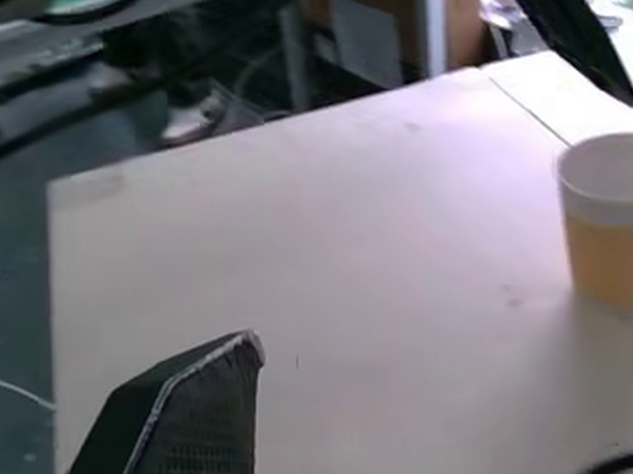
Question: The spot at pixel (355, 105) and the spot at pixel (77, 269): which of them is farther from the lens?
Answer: The spot at pixel (355, 105).

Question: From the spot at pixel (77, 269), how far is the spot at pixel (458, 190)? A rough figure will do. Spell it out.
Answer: Two hundred eighty-six millimetres.

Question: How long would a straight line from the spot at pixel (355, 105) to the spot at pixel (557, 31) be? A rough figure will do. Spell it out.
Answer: Four hundred forty-seven millimetres.

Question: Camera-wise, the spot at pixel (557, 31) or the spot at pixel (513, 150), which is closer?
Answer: The spot at pixel (557, 31).

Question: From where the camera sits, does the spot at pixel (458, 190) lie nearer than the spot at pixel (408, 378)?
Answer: No.

